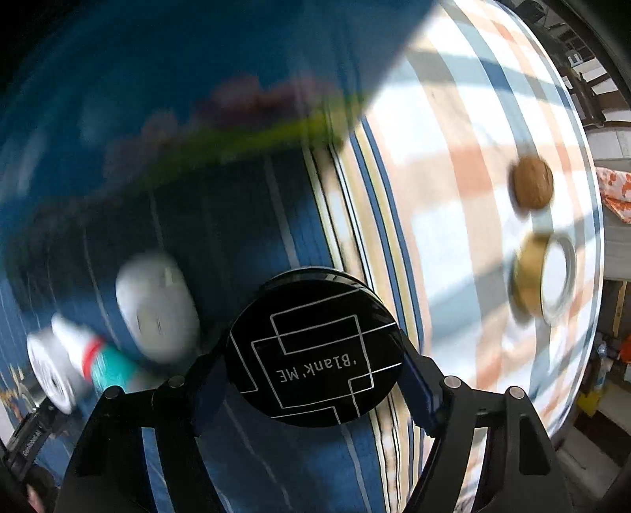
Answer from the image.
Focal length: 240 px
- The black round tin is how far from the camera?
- 8.7 cm
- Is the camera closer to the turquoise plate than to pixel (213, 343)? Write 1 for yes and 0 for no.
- I'd need a view that shows the turquoise plate, and this one doesn't.
